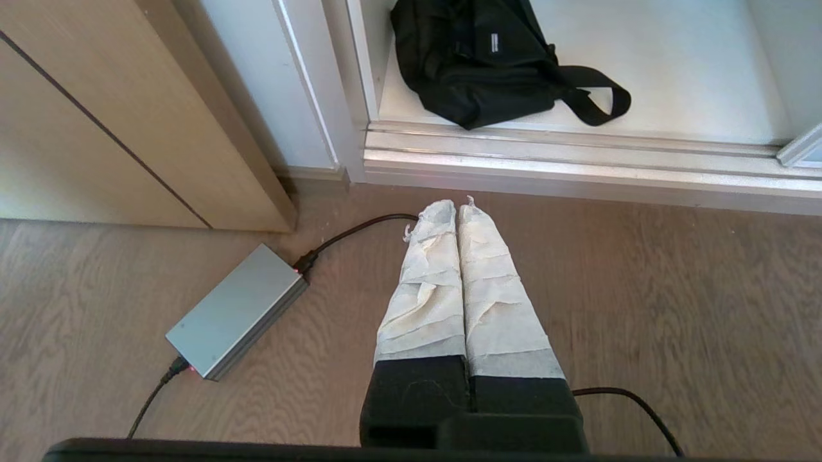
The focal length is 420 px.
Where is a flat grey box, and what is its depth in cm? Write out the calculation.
Location: (234, 312)
Endpoints: (186, 362), (286, 263)
Span in the image = sqrt((286 - 186)^2 + (362 - 263)^2) = 141 px
Real span ≈ 21.7 cm
Depth = focal length * real span / span in the image = 420 * 21.7 / 141 = 64.6 cm
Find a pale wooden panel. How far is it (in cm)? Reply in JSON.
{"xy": [129, 129], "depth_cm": 50.6}
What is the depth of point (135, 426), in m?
0.670
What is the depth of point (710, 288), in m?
0.734
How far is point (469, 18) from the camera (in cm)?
82.8
